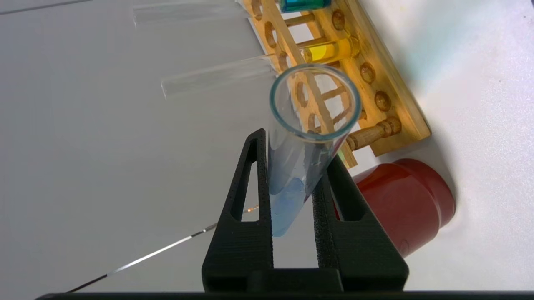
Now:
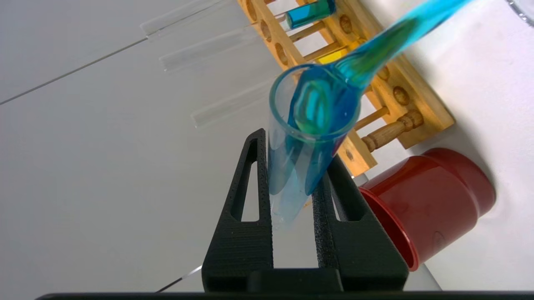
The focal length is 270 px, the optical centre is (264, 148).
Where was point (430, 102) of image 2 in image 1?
[411, 111]
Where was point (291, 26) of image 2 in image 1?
[283, 9]
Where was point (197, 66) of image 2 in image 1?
[166, 39]
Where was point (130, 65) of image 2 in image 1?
[86, 22]
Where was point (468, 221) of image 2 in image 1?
[430, 232]
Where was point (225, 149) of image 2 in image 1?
[185, 134]
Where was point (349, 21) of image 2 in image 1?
[343, 18]
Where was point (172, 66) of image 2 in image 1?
[138, 33]
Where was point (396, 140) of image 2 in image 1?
[369, 146]
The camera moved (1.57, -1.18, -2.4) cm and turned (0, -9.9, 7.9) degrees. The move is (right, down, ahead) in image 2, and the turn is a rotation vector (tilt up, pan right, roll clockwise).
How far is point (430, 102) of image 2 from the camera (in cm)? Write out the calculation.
In image 1: (411, 111)
Lens distortion: small
With the camera's turn undone = (411, 111) rotated by (0, 9.9, -7.9) degrees = (471, 81)
Disparity in x = 471 − 430 = 41 px
Pixels from centre = 471 − 264 = 207 px
Depth = (focal length × move right − pixels from centre × move ahead) ÷ disparity = (270 × 1.57 − 207 × (-2.4)) ÷ 41 = (423.9 − (-496.8)) ÷ 41 = 920.7 ÷ 41 = 22.5 cm
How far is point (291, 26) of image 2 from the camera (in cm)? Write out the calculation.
In image 1: (283, 9)
Lens distortion: small
With the camera's turn undone = (283, 9) rotated by (0, 9.9, -7.9) degrees = (311, 1)
Disparity in y = 1 − 26 = -25 px
Pixels from centre = 1 − 148 = -147 px
Depth = (focal length × move down − pixels from centre × move ahead) ÷ disparity = (270 × (-1.18) − (-147) × (-2.4)) ÷ (-25) = (-318.6 − 352.8) ÷ (-25) = -671.4 ÷ (-25) = 26.9 cm
